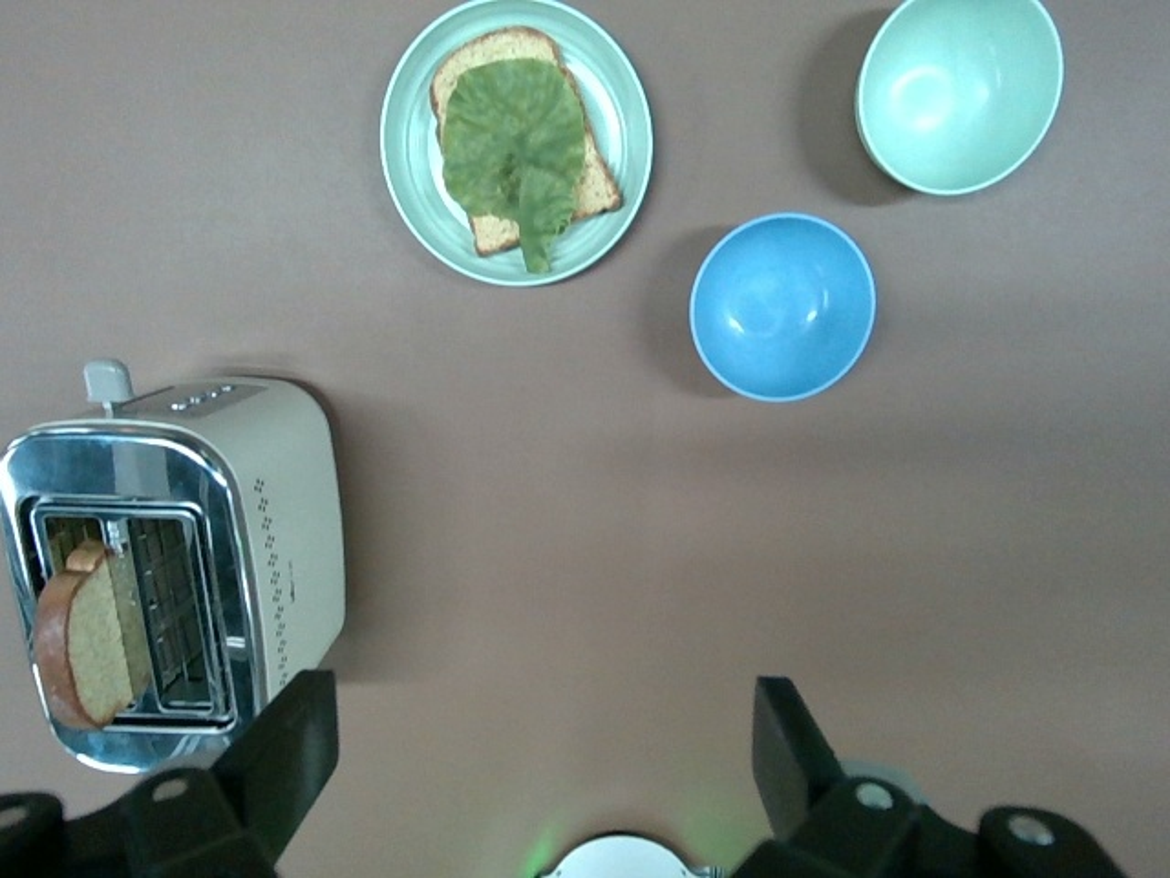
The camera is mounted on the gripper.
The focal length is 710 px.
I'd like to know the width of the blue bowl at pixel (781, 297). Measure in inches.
about 5.2 inches
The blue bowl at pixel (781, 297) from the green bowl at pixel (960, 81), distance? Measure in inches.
about 7.6 inches
